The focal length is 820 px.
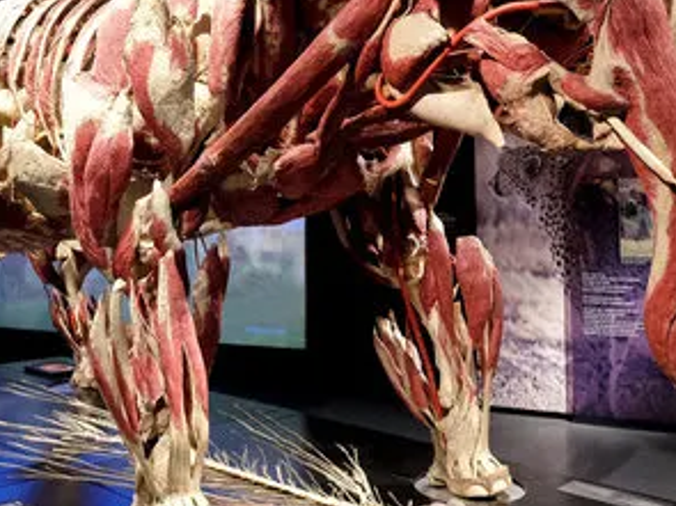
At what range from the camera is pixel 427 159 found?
9.59ft

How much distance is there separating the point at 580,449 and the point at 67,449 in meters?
2.93

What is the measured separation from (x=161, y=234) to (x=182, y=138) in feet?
0.94

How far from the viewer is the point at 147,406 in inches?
94.6

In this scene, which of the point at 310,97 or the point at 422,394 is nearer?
the point at 310,97

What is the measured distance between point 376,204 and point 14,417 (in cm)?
267

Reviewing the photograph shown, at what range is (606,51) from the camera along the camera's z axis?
1.49 meters

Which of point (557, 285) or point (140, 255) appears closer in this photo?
point (140, 255)

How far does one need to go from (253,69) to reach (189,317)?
29.7 inches

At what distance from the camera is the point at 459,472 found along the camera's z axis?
3.01 metres

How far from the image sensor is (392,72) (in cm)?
186

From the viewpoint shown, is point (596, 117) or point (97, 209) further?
point (97, 209)

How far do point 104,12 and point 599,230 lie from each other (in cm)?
393

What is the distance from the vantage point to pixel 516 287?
5811 millimetres

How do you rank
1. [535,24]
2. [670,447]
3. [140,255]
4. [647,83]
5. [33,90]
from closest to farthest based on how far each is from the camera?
[647,83] < [535,24] < [140,255] < [33,90] < [670,447]

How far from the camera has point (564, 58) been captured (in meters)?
1.77

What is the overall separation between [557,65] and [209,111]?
41.0 inches

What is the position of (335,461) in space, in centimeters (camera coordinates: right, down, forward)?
(-1, 90, 368)

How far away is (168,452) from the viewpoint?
243cm

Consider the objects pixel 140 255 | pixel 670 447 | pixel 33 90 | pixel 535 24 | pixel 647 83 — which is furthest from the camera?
pixel 670 447

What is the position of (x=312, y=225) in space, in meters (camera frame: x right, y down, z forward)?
(-0.21, -0.23, 6.64)

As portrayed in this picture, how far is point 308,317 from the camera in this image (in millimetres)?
6738

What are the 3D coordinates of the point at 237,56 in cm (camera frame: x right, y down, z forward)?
(-29, -56, 228)
